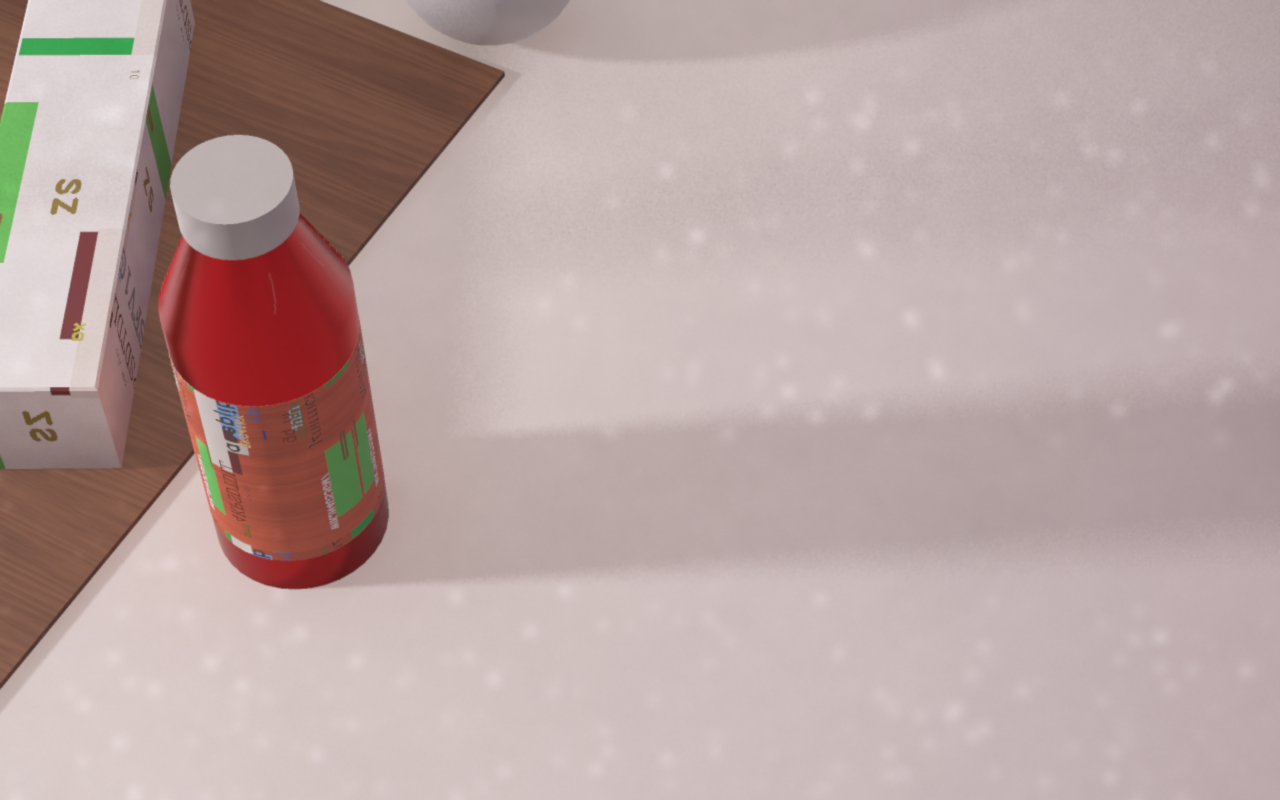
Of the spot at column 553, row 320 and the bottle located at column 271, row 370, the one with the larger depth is the spot at column 553, row 320.
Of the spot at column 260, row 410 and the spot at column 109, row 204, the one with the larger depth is the spot at column 109, row 204.
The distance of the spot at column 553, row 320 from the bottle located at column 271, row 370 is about 15.6 cm.
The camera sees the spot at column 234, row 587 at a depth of 66.6 cm.
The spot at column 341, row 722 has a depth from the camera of 63.9 cm.
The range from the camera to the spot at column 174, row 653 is 65.3 cm.
